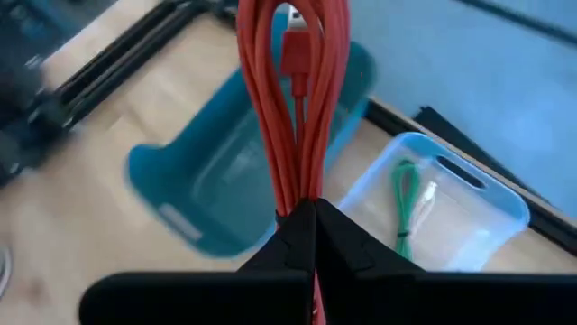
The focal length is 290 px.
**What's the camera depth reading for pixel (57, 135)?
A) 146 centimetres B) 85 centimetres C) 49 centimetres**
C)

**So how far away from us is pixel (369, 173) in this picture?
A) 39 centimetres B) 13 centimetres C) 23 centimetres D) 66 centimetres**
A)

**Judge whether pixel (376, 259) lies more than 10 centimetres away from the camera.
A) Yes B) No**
B)

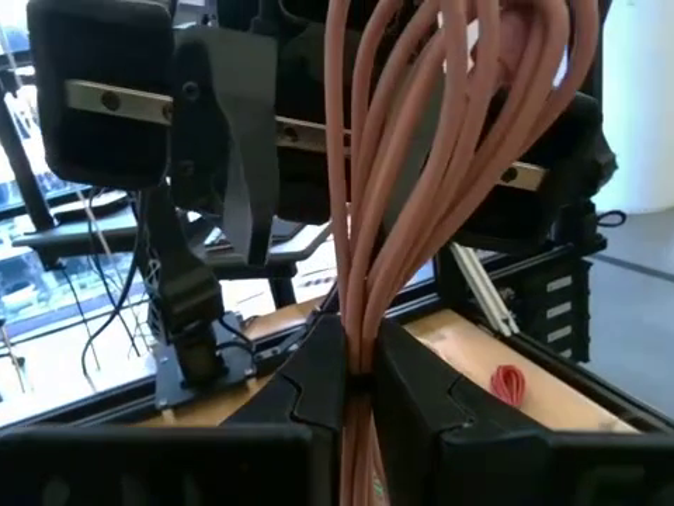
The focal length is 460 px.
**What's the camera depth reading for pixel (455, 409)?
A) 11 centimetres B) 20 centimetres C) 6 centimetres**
C)

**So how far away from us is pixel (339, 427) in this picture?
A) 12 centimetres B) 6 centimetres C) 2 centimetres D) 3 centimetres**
B)

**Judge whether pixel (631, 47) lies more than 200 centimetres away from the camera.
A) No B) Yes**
B)

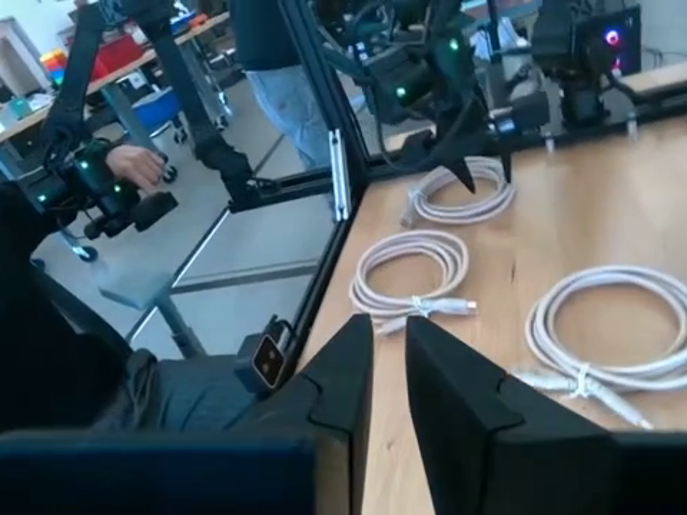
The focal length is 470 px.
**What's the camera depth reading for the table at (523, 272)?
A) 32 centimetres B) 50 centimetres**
B)

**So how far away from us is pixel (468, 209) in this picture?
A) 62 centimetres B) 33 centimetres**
A)

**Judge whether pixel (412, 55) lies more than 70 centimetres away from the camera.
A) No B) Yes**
A)

